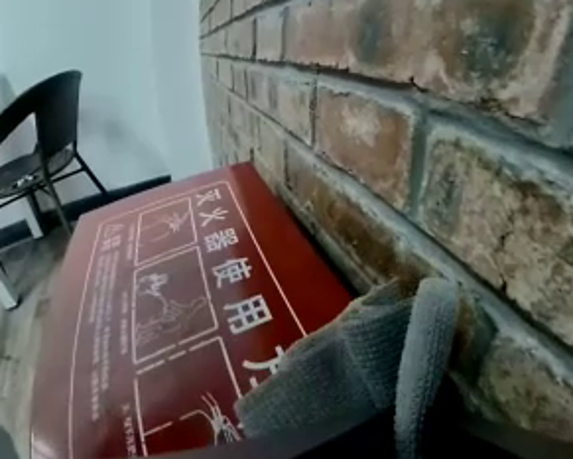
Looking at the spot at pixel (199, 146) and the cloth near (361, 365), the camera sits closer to the cloth near (361, 365).
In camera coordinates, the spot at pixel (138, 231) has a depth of 10.2 in.
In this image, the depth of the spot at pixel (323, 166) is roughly 8.5 in.
